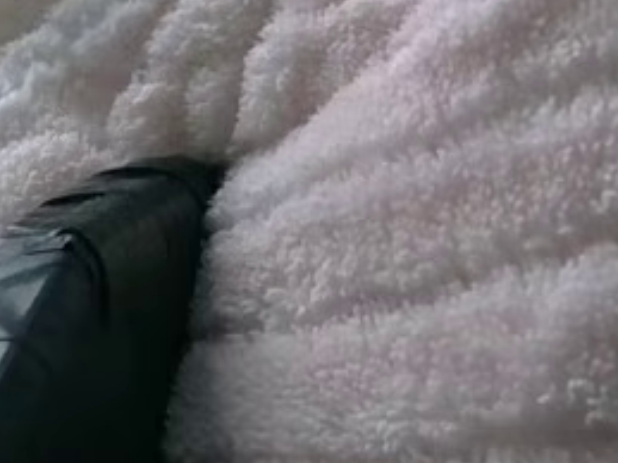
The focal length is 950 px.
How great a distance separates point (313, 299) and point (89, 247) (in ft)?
0.06

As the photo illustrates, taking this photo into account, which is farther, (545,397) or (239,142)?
(239,142)

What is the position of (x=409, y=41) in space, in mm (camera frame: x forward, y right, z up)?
(77, 8, 16)

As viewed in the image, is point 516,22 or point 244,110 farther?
point 244,110

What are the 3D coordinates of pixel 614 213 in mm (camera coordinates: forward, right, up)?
(60, 20, 1)

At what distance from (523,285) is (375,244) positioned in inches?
0.57

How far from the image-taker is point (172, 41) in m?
0.10

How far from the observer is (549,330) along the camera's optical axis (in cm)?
6.1

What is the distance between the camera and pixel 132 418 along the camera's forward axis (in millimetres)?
79

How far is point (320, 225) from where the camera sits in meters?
0.08

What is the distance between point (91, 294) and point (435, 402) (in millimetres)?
27

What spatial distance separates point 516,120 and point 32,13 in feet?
0.22

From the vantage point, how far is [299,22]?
91mm

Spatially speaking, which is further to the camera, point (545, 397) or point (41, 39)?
point (41, 39)

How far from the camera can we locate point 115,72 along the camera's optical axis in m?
0.10

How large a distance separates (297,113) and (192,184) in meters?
0.01

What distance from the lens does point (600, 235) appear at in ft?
0.20

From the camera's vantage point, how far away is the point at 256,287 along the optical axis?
8.4 centimetres

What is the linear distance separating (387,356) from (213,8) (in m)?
0.04

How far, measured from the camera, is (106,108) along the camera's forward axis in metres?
0.10

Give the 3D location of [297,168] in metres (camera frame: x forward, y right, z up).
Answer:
(0.085, -0.001, 0.006)
